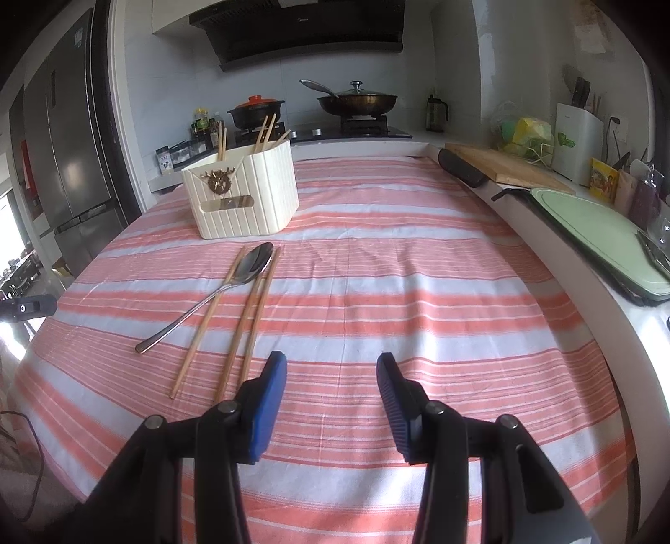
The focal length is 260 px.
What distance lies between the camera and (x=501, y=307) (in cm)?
21.9

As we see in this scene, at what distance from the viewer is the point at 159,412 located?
0.163 meters

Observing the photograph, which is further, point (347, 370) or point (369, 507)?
point (347, 370)

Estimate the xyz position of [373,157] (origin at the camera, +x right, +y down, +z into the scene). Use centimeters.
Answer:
(13.1, -39.7, 70.0)

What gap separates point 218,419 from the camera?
0.068 m

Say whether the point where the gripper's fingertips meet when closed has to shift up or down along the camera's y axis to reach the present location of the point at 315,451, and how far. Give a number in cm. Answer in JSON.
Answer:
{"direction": "down", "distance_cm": 6.9}

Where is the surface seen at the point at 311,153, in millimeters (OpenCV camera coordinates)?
(-59, -421, 720)

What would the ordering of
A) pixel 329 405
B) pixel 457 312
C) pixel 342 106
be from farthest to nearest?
1. pixel 342 106
2. pixel 457 312
3. pixel 329 405

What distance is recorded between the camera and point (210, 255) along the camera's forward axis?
341 mm

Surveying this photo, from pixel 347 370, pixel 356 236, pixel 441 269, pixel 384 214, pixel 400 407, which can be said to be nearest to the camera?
pixel 400 407

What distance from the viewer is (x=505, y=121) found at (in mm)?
564

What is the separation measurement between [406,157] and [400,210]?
1.417 ft

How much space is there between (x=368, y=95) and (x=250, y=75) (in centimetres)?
71.9

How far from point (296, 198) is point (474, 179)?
342 mm

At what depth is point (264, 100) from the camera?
82.4cm

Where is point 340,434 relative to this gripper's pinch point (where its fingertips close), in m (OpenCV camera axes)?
(0.006, 0.060, 0.022)

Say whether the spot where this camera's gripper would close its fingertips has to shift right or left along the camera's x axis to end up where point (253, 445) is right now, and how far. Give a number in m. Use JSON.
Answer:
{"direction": "left", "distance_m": 0.024}

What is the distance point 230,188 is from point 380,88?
114.7 cm

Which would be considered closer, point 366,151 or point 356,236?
point 356,236

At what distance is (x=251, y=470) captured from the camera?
132mm

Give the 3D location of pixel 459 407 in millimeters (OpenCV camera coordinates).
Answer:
(93, 85, 154)

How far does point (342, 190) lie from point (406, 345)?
0.366 meters

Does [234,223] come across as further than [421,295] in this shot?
Yes

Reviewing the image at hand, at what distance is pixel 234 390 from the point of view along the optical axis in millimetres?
183

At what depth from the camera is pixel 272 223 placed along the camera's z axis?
1.190 feet

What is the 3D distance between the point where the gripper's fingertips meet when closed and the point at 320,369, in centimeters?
7.1

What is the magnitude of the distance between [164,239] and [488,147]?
1022 mm
